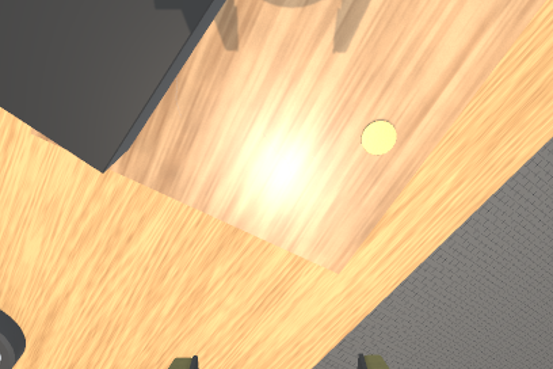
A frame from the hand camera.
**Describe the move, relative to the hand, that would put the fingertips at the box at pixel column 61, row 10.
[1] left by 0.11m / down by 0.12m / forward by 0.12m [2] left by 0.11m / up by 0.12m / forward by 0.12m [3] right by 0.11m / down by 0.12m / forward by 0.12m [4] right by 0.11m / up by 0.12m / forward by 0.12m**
[2] left by 0.11m / up by 0.12m / forward by 0.12m

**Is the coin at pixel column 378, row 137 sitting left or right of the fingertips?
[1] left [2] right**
[2] right

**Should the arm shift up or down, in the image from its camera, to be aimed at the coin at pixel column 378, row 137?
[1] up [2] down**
[1] up

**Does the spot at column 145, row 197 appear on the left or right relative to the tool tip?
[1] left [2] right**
[1] left

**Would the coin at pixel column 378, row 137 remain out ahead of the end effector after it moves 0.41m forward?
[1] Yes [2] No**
[2] No

